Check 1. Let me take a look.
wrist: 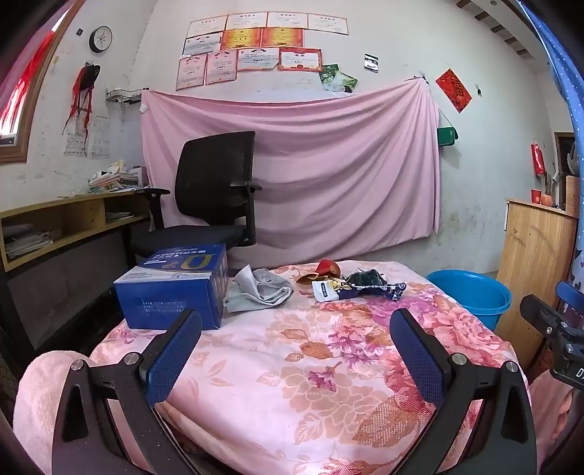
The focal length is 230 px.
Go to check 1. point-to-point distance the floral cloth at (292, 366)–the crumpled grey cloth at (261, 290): 5.7 inches
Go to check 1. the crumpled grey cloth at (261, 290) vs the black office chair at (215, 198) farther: The black office chair
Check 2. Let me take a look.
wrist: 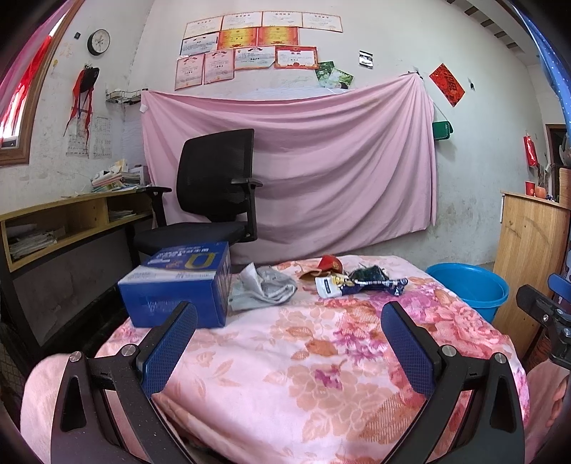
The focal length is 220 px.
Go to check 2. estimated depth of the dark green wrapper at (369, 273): 12.9 inches
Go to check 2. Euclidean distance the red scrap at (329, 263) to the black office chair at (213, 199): 33.1 inches
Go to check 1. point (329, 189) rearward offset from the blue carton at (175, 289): 38.7 inches
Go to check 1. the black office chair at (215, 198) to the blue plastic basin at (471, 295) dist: 44.8 inches
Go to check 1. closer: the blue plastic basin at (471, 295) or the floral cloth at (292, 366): The floral cloth
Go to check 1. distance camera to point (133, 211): 38.3 inches
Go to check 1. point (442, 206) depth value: 53.3 inches
